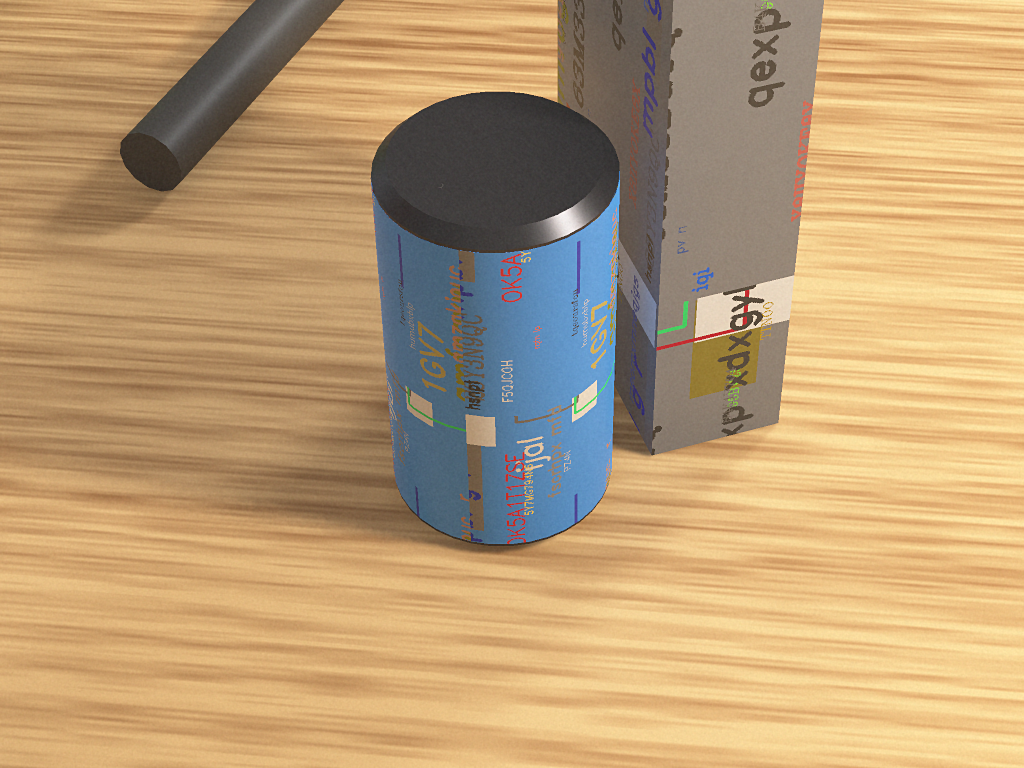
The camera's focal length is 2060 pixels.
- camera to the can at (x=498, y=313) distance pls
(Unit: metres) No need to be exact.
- 0.54 metres
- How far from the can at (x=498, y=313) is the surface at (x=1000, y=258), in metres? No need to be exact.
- 0.23 metres
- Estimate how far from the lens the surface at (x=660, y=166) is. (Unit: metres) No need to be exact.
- 0.56 metres
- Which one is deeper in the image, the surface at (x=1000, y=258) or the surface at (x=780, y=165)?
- the surface at (x=1000, y=258)
